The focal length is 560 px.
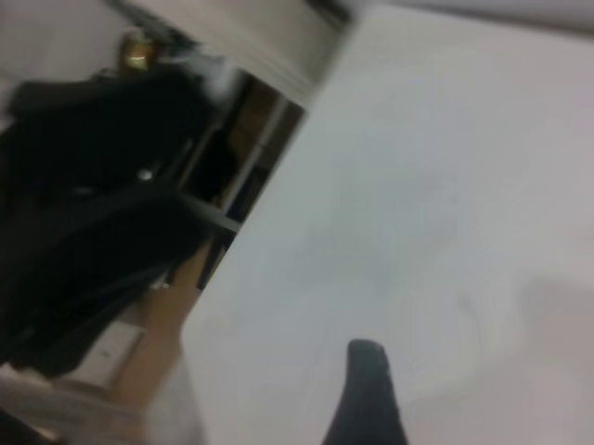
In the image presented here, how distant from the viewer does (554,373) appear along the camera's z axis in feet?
1.390

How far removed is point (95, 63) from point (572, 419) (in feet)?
12.019

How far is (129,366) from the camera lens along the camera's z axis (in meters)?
3.518

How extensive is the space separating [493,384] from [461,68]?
346mm

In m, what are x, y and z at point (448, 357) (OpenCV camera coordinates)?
(0.140, 0.116, 0.505)

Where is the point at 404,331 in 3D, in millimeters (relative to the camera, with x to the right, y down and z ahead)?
(111, 103, 560)

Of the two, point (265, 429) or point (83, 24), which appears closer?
point (265, 429)

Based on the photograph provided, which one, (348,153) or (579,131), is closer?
(579,131)

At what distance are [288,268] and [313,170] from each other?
149mm

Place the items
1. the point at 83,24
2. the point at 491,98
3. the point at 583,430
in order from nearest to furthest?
1. the point at 583,430
2. the point at 491,98
3. the point at 83,24

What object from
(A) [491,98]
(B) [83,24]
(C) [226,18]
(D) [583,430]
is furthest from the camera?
(B) [83,24]

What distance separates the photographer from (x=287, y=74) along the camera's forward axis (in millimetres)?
935

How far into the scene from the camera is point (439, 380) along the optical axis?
504 mm

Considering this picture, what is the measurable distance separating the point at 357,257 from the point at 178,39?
1903 mm

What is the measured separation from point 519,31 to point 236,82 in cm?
118.8

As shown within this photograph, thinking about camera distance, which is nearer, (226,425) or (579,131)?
(579,131)

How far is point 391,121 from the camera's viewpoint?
0.703 meters

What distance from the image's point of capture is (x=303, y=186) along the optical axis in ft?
2.707

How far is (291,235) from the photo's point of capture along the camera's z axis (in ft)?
2.626

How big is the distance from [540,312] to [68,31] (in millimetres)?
3566

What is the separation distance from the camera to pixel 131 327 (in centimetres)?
343.3

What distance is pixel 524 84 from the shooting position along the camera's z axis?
544mm

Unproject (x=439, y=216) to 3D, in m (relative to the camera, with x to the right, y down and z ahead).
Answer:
(0.151, -0.011, 0.577)
